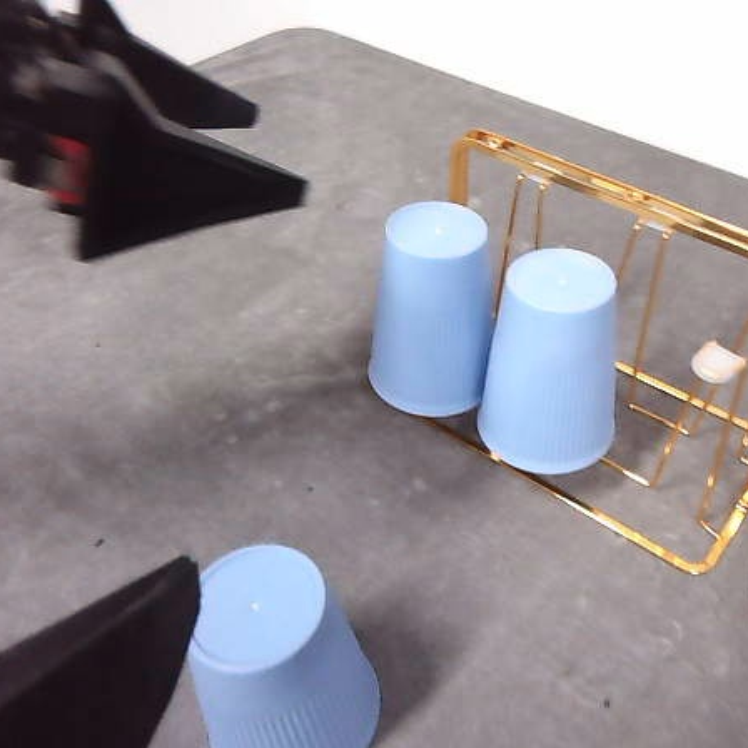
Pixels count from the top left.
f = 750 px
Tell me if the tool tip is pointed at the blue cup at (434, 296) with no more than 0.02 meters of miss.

no

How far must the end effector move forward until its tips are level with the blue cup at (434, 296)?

296 millimeters

